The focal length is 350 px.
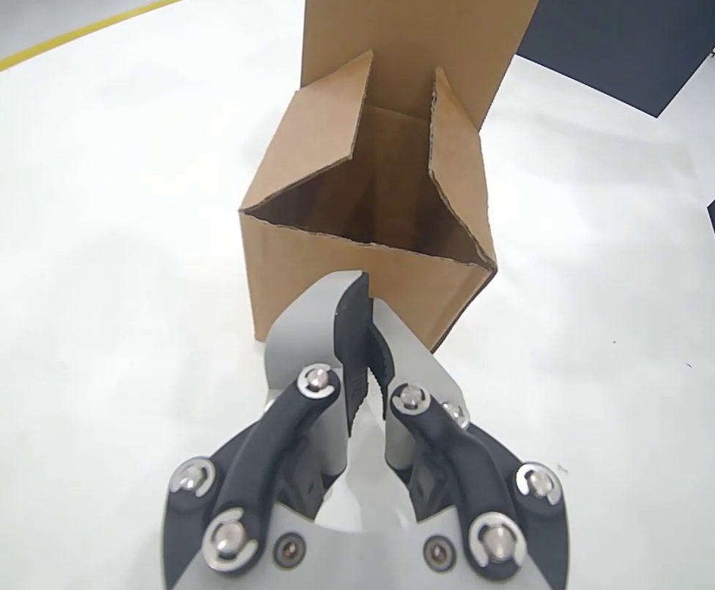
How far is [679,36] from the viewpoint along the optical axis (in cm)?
71.9

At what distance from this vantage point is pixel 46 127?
0.23 m

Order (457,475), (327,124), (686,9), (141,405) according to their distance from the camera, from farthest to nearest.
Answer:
(686,9) > (141,405) > (327,124) > (457,475)

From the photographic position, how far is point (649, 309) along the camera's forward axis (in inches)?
9.01

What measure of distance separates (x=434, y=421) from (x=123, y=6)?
2.64 meters

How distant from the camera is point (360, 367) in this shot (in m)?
0.11

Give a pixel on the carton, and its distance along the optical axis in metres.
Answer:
(315,271), 0.118 metres

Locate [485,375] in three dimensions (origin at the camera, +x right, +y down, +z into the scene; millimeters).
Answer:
(67, 42, 181)

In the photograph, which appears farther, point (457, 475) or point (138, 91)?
point (138, 91)

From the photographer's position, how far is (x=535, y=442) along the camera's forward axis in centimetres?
16.4

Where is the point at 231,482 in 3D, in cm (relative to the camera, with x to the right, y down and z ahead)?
(-2.4, 3.6, 6.6)

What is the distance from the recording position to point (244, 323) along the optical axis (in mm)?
178

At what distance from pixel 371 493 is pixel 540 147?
33.4cm

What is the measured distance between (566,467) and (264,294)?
159 millimetres

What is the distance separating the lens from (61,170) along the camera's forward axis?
0.704 ft

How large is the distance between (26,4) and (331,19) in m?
2.67

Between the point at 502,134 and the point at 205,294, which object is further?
the point at 502,134

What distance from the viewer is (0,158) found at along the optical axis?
21.2 centimetres
